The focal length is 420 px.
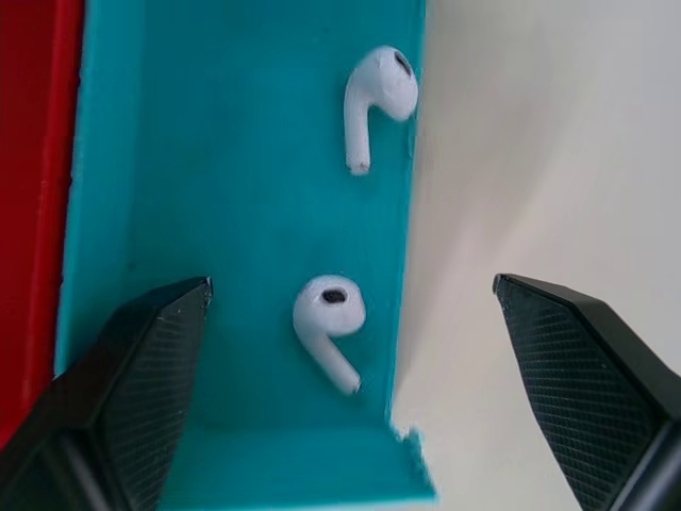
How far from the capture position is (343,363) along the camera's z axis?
119mm

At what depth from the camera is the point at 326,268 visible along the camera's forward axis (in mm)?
122

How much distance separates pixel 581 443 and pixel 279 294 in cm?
7.6

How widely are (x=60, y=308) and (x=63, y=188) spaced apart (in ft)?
0.069

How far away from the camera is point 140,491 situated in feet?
0.209

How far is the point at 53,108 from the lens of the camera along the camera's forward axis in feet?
0.240

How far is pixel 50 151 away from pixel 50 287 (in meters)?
0.024

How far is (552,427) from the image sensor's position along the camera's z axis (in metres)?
0.078

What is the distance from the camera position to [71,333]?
0.072 m

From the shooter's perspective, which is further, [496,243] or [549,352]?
[496,243]

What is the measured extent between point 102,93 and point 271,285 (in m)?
0.060

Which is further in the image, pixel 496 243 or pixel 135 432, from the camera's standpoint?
pixel 496 243

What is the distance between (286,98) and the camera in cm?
11.9

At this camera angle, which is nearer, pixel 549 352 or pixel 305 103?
pixel 549 352

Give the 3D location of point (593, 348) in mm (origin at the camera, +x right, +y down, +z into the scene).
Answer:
(41, 15, 66)

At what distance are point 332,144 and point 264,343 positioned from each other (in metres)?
0.060

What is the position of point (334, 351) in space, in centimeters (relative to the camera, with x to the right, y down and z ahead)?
(0.0, 2.8, 11.8)

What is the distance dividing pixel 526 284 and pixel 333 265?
0.176 feet

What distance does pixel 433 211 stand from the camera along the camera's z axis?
137 millimetres

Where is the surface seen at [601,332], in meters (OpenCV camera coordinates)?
(0.043, 0.013, 0.066)

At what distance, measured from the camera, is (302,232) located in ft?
0.391
